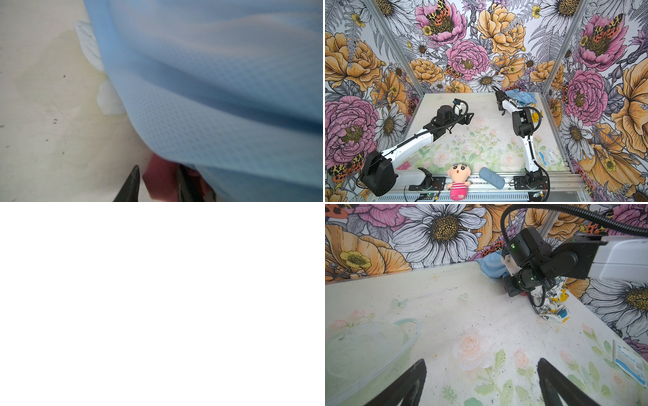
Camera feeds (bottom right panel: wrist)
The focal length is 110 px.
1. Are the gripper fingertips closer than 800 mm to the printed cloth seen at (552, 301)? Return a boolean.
true
